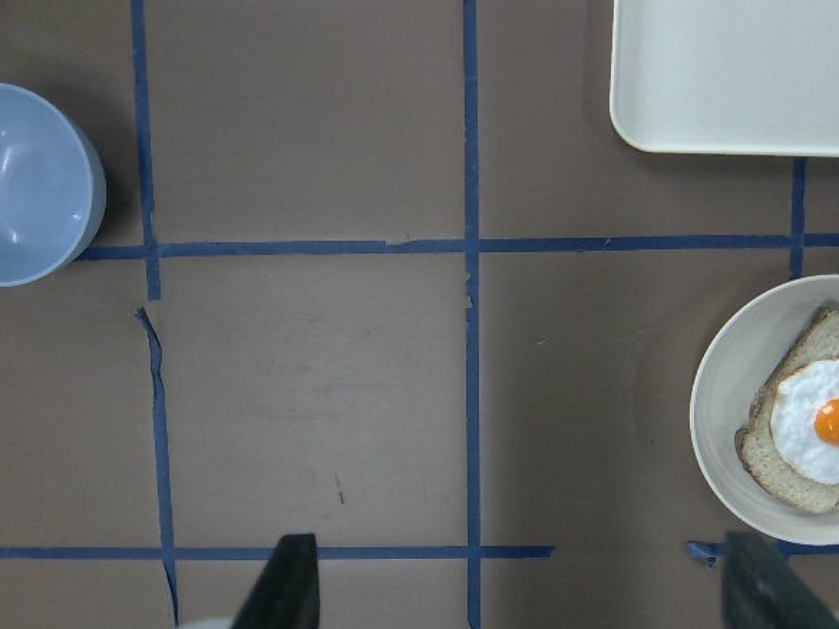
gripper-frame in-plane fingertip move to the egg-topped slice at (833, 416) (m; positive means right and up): [+0.248, -0.051]
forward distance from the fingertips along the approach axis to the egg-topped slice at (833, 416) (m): 0.308
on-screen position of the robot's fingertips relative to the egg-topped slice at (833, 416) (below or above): below
